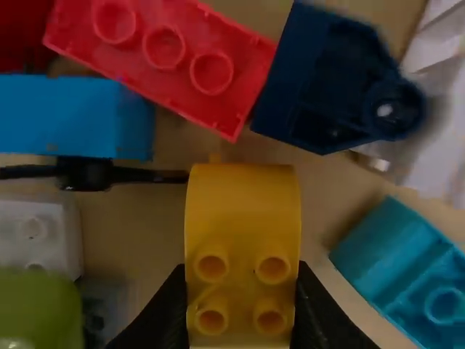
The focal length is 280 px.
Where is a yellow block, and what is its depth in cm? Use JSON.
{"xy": [243, 227], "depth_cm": 7.5}
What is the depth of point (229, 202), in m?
0.08
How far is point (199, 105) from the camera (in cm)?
8.8
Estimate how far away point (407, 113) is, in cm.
6.7
